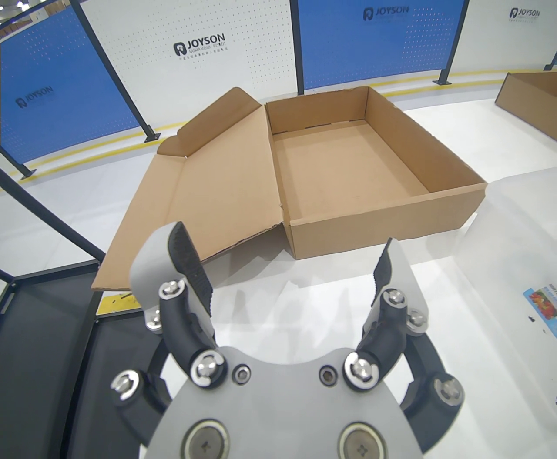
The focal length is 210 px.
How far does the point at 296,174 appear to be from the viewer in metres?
0.35

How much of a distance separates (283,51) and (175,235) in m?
2.09

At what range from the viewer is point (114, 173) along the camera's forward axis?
1.72m

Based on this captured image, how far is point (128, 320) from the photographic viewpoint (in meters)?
0.48

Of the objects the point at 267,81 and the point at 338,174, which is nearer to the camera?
the point at 338,174

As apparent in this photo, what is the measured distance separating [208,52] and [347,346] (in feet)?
6.78

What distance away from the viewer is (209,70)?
160.6cm

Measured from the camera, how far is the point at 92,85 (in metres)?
1.50

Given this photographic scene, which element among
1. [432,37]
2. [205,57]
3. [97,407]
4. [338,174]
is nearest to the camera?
[338,174]

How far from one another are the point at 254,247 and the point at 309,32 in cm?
203.1

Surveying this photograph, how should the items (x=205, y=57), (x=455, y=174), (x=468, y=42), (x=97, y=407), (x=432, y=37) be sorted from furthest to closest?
1. (x=468, y=42)
2. (x=432, y=37)
3. (x=205, y=57)
4. (x=97, y=407)
5. (x=455, y=174)

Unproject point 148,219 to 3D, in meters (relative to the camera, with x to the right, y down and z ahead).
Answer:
(-0.214, -0.018, 0.329)

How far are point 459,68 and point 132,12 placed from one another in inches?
128.27

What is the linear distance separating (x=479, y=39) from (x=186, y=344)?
3753mm

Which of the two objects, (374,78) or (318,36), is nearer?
(318,36)

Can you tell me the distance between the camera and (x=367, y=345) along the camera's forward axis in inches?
2.67

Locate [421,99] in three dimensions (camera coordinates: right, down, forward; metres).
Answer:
(1.338, -1.250, 1.888)

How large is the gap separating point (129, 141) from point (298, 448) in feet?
8.22

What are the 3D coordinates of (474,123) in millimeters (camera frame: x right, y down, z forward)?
(377, -208, 376)

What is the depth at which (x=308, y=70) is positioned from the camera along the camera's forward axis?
1765 mm

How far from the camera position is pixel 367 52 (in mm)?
1765

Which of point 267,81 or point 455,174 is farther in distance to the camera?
point 267,81

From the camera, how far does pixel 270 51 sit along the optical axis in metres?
1.59
